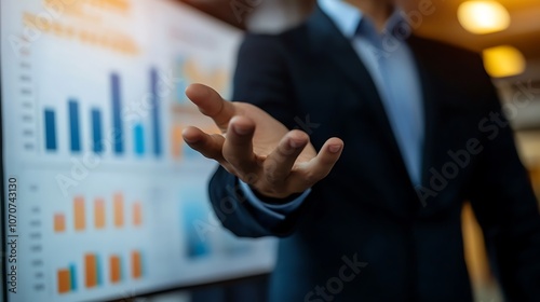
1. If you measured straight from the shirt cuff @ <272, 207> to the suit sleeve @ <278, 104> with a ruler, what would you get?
0.21 meters
